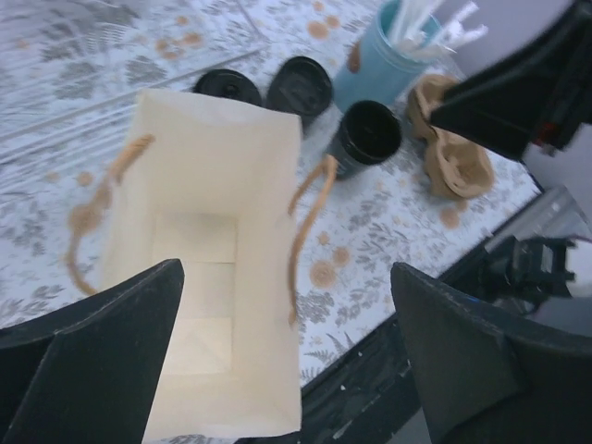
If the black lid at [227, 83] were pushed sideways until it fit snugly against the black cup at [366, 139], which way would it travel in the photo, right or left?
[A] left
[B] right
[B] right
After a quarter turn to the right, which edge would the bag at [198, 189] be closer to, the top or bottom?
[A] top
[B] bottom
[A] top
If a tool must reach the black lid from the side not facing the black cup, is that left or right, from the camera's view?
[A] left
[B] right
[A] left
Seen through the front of a slide of this image, which side holds the bag at [198, 189], right or left?
[A] left
[B] right
[A] left
